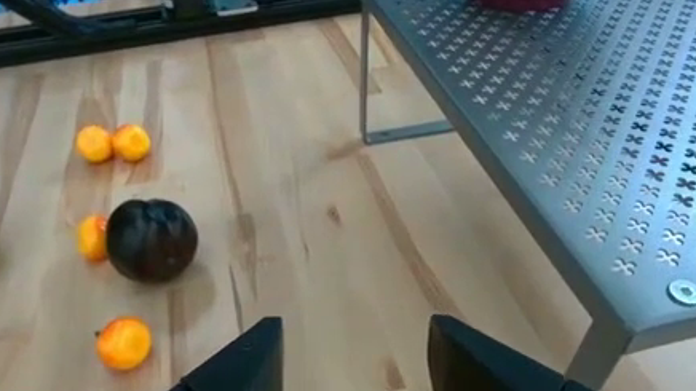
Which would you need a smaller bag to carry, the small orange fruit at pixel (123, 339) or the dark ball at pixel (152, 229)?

The small orange fruit.

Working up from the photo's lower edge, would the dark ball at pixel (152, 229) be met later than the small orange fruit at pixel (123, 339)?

Yes.

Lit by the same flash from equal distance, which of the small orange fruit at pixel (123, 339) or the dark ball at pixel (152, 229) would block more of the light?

The dark ball.

